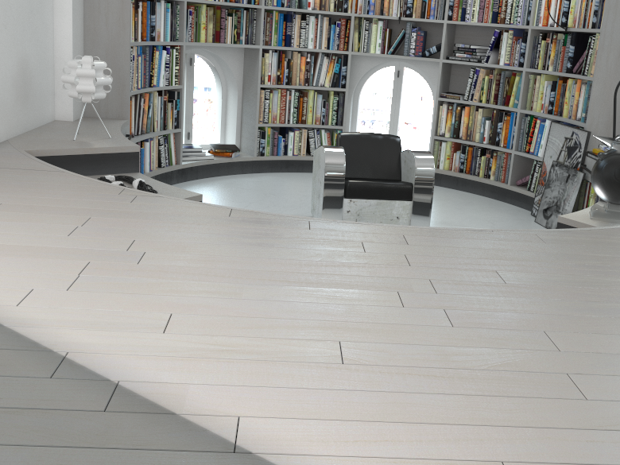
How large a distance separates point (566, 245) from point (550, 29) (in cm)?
371

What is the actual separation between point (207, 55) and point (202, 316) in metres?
5.45

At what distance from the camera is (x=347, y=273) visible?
245 centimetres

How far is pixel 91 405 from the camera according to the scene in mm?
1552

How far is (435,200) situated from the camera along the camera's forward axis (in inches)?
259

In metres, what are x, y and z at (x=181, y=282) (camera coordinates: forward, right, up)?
(2.27, -0.41, -0.16)

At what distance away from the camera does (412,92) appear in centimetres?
3150

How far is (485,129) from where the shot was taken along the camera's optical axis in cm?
679

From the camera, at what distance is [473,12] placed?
21.8 ft

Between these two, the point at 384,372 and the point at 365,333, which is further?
the point at 365,333

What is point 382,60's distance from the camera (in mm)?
7417

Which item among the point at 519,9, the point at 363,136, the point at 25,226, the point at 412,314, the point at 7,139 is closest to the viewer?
the point at 412,314

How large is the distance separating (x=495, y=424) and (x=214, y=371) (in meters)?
0.67

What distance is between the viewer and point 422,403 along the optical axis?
1.64 meters

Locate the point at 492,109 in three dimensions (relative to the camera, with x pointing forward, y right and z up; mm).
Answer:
(6917, 1822, 1229)

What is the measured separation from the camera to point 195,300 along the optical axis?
2.14 m

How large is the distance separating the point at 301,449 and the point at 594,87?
16.1 ft

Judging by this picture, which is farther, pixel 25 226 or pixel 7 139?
pixel 7 139

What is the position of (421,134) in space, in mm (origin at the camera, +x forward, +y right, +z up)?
(32092, 5146, 4501)

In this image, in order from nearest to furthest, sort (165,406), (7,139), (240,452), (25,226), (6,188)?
(240,452) → (165,406) → (25,226) → (6,188) → (7,139)

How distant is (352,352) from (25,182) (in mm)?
2163

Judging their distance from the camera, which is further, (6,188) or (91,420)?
(6,188)

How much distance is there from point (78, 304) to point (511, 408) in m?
1.22
